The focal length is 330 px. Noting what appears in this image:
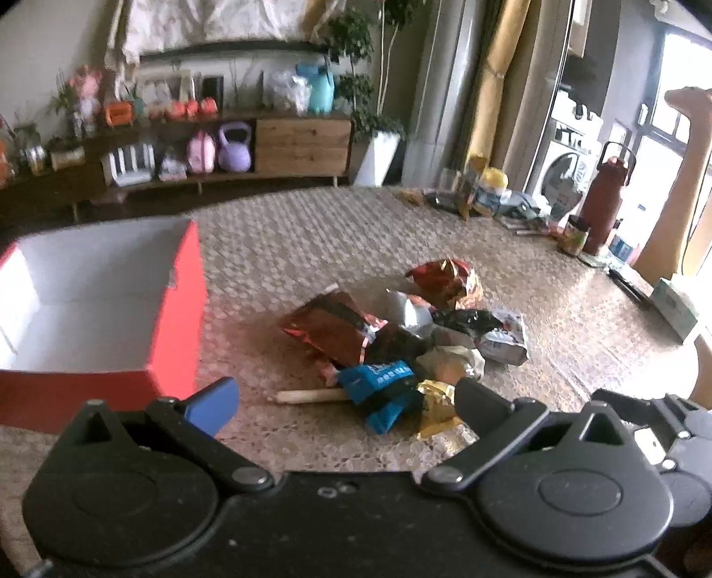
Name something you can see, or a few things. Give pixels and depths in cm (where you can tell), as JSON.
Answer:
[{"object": "blue packet", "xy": [382, 386], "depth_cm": 29.3}, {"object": "dark red flask", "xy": [605, 200], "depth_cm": 59.6}, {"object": "tissue box", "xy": [675, 306]}, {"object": "red foil bag", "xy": [334, 327], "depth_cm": 33.4}, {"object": "patterned tablecloth", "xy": [312, 239], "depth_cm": 53.5}, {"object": "sideboard", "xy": [302, 146], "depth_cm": 155.7}]

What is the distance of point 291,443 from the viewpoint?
0.274 meters

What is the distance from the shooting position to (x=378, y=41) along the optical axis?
53.61 inches

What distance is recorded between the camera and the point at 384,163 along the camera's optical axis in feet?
5.900

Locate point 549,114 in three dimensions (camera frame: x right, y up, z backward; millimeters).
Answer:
(1051, 991, -1298)

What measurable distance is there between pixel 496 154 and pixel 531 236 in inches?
47.24

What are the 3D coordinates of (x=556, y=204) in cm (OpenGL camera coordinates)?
(56.5, 26.9, -74.8)

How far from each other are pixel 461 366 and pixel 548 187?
2.010 meters

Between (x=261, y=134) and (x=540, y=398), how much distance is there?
5.245ft

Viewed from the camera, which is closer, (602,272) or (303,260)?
(303,260)

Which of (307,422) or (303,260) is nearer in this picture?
(307,422)

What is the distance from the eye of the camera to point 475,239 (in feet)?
2.058

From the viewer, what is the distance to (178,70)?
4.281ft

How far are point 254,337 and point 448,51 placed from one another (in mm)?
1783

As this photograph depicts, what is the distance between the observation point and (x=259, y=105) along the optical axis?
5.188 feet

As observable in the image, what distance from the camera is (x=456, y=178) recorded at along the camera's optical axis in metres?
0.682

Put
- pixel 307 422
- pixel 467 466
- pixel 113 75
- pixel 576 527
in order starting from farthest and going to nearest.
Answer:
pixel 113 75
pixel 307 422
pixel 467 466
pixel 576 527

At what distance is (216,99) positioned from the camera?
143.1 centimetres
